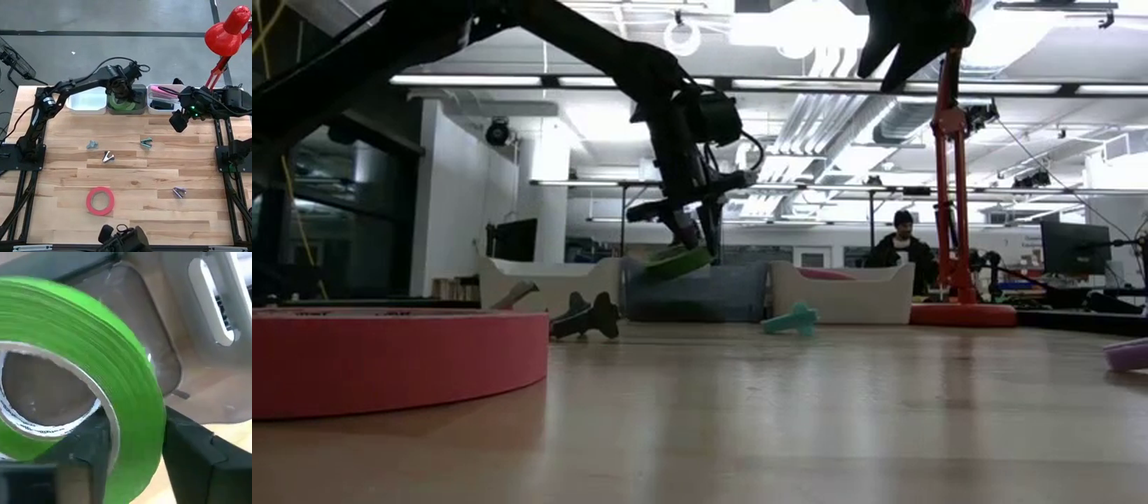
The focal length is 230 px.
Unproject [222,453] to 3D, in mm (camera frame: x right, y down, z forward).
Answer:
(26, 21, 63)

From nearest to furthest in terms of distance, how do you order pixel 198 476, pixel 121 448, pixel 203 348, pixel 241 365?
pixel 198 476 → pixel 121 448 → pixel 241 365 → pixel 203 348

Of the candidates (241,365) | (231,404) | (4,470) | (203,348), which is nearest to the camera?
(4,470)

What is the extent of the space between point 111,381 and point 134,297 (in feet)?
0.433

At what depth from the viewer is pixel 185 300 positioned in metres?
0.181

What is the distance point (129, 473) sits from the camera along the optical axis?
0.322ft

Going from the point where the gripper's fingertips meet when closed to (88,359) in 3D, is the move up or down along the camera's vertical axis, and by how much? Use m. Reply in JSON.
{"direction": "up", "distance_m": 0.027}

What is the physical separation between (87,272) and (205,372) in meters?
0.137

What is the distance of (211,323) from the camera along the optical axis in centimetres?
16.0

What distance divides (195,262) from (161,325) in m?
0.062

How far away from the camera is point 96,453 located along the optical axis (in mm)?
69

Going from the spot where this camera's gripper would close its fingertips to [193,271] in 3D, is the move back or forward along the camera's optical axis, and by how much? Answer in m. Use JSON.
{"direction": "forward", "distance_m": 0.045}

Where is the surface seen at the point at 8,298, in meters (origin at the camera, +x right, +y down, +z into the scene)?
(-0.039, -0.026, 0.072)

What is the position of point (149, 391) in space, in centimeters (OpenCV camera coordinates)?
(0.9, 0.5, 8.6)

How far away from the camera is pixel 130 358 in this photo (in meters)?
0.081

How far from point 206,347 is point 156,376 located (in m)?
0.049

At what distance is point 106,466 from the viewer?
0.303 feet

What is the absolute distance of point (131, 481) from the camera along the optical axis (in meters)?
0.100

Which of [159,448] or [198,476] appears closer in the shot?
[198,476]

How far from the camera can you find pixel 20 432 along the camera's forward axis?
0.123 metres

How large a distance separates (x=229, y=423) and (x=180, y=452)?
17.4 cm

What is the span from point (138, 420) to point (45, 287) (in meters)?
0.059

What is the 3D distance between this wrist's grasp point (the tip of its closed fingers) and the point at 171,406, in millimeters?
109

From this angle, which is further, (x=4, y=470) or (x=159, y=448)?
(x=159, y=448)

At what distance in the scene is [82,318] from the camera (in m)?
0.075

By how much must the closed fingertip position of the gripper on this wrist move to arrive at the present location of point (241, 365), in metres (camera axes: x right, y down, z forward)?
(0.071, -0.028, 0.040)

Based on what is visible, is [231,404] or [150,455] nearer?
[150,455]
